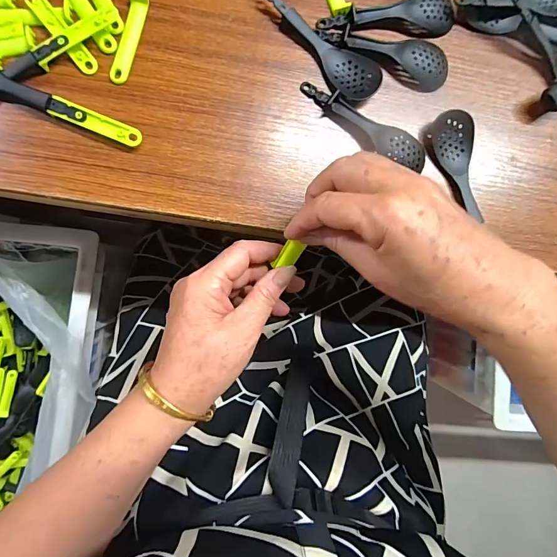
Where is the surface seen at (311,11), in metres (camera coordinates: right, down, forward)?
(0.030, -0.243, 0.312)

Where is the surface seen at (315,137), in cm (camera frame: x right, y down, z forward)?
(3.3, -12.5, 31.5)

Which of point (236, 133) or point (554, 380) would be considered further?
point (236, 133)

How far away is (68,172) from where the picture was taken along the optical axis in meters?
0.291

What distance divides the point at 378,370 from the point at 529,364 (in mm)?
272

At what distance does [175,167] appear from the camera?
30.0 cm

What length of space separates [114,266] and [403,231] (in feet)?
1.826

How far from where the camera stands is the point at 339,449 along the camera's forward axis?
1.219 ft

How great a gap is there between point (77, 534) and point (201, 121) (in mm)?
309

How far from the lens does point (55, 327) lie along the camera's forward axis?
466 mm

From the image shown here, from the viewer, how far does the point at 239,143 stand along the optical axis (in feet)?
1.005

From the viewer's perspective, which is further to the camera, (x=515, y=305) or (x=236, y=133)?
(x=236, y=133)

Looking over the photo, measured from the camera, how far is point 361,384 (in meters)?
0.472

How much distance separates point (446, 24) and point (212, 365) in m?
0.361

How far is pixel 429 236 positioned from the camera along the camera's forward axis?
0.204 m

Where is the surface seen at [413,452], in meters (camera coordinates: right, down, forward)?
(0.159, 0.204, 0.460)

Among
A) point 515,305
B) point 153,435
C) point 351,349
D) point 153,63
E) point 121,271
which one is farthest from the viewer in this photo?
point 121,271

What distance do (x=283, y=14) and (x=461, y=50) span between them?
0.170m

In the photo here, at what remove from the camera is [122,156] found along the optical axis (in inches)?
11.57

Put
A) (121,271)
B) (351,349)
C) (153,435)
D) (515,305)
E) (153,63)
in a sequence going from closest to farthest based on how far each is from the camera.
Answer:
(515,305), (153,435), (153,63), (351,349), (121,271)

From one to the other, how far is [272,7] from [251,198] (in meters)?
0.171

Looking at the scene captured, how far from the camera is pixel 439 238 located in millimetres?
205

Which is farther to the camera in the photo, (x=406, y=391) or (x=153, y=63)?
(x=406, y=391)
